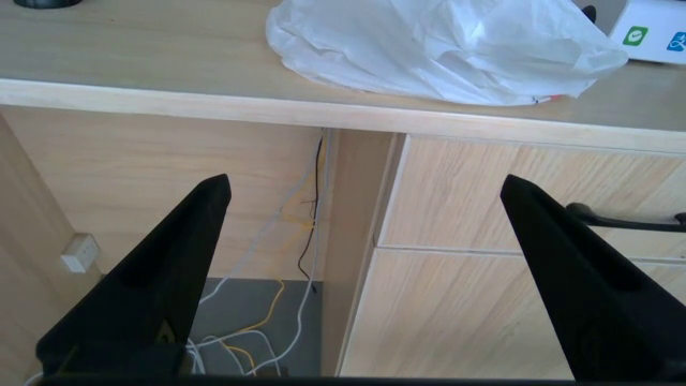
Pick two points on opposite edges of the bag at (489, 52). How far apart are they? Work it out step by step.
Physical size ≈ 24.5 cm
Endpoints: (276, 52), (624, 52)
Size in the image = 624 - 276 = 348 px
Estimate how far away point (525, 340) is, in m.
0.482
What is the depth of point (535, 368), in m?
0.547
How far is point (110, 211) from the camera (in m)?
0.952
